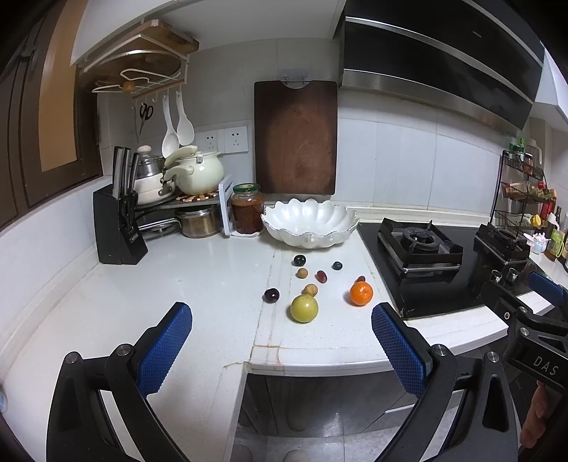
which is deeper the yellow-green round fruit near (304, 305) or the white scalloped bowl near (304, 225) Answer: the white scalloped bowl
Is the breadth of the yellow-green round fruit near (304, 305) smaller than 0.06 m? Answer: yes
